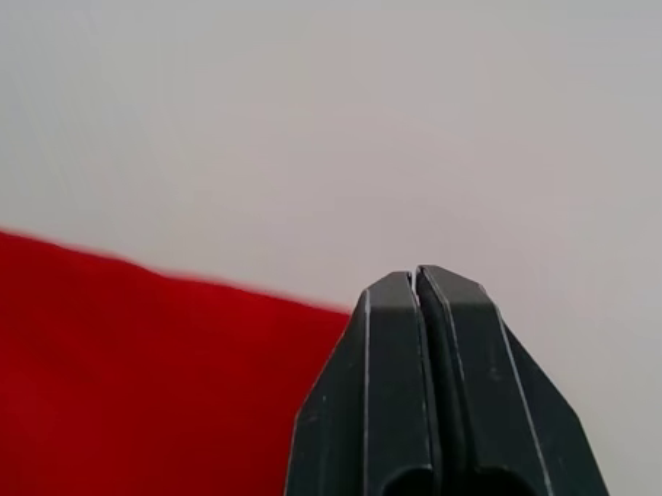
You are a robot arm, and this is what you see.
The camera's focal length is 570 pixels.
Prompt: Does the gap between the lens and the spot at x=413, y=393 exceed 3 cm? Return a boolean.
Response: true

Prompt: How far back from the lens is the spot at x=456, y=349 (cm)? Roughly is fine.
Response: 6

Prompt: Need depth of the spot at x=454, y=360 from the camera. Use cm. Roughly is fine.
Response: 6

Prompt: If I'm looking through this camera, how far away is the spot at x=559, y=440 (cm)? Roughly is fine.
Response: 6

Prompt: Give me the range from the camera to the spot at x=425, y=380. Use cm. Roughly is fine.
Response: 6

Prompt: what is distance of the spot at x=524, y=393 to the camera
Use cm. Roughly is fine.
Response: 6

